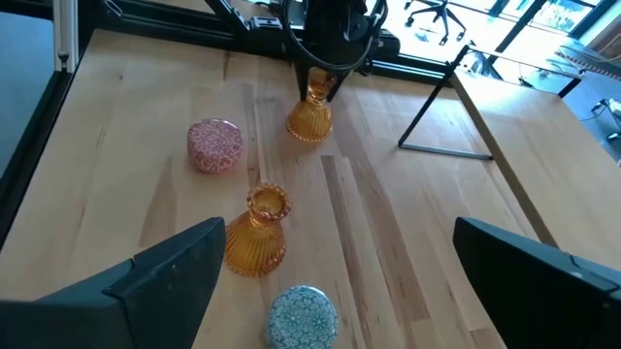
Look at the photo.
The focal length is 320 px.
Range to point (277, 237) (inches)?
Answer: 12.3 in
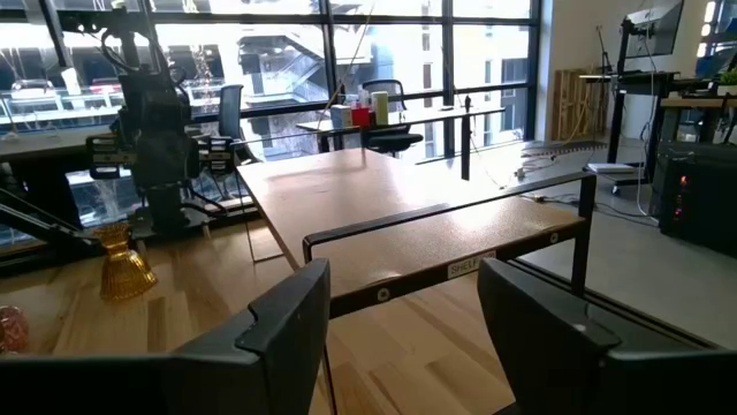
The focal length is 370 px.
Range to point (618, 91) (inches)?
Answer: 122.6 in
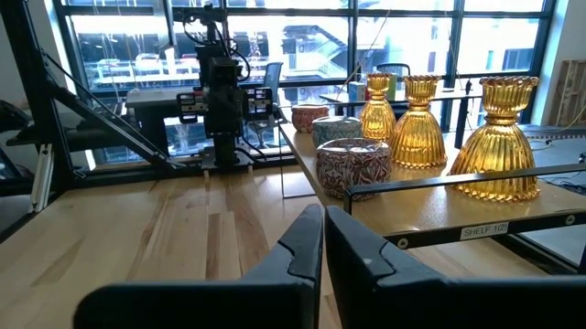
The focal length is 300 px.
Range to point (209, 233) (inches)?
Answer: 18.8 in
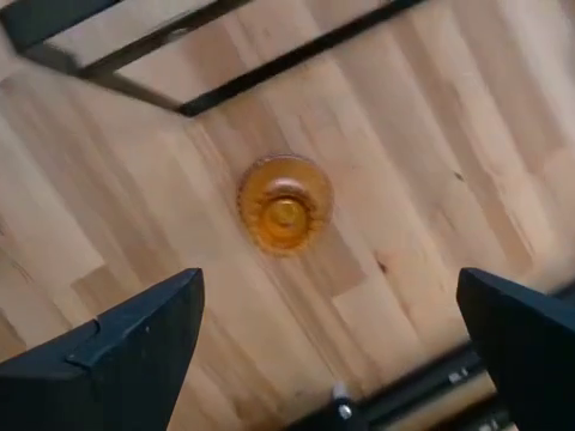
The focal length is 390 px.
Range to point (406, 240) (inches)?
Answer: 11.4 in
